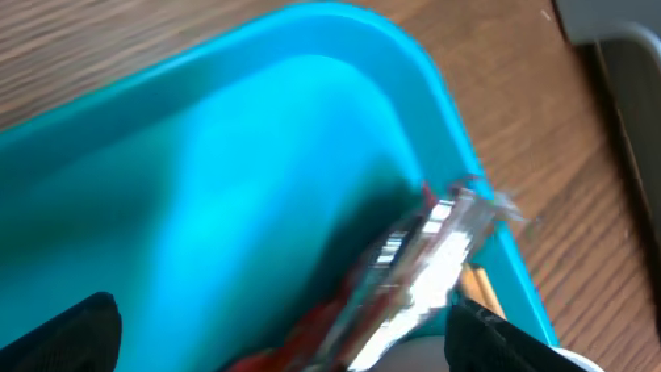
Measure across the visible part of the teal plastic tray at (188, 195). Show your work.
Actual size ≈ 9.6 cm
Opposite edges: (91, 93), (214, 371)
Size in pixels = √((214 − 91)² + (371 − 93)²) = 304 px
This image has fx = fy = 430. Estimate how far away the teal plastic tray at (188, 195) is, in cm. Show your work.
Depth = focal length × actual size ÷ size in pixels = 430 × 9.6 ÷ 304 = 13.6 cm
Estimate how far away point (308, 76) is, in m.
0.15
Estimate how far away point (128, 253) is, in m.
0.13
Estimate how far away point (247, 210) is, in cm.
14.6
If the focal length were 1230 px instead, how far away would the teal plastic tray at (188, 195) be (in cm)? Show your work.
Depth = focal length × actual size ÷ size in pixels = 1230 × 9.6 ÷ 304 = 38.8 cm
